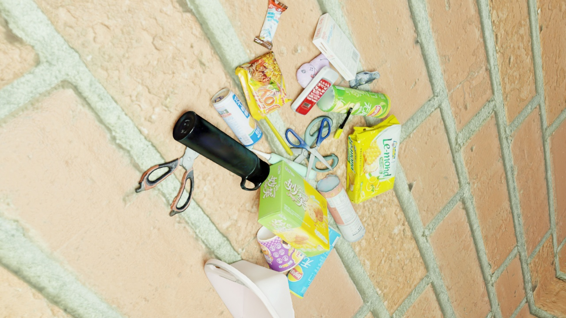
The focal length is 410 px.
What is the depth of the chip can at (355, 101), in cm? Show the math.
Edges: (321, 97), (390, 105)
True size across the view: about 18.4 cm
Size in the image = sqrt((390 - 321)^2 + (105 - 97)^2) = 69 px
Depth = focal length * true size / size in the image = 410 * 18.4 / 69 = 109.3 cm
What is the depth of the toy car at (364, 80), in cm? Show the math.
Edges: (349, 84), (378, 72)
True size across the view: about 8.6 cm
Size in the image = sqrt((378 - 349)^2 + (84 - 72)^2) = 31 px
Depth = focal length * true size / size in the image = 410 * 8.6 / 31 = 113.7 cm
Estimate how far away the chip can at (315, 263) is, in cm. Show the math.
Edges: (331, 227), (290, 292)
True size across the view: about 21.6 cm
Size in the image = sqrt((331 - 290)^2 + (292 - 227)^2) = 77 px
Depth = focal length * true size / size in the image = 410 * 21.6 / 77 = 115.0 cm
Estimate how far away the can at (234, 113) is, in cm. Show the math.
Edges: (217, 91), (256, 142)
True size across the view: about 14.1 cm
Size in the image = sqrt((256 - 217)^2 + (142 - 91)^2) = 64 px
Depth = focal length * true size / size in the image = 410 * 14.1 / 64 = 90.3 cm
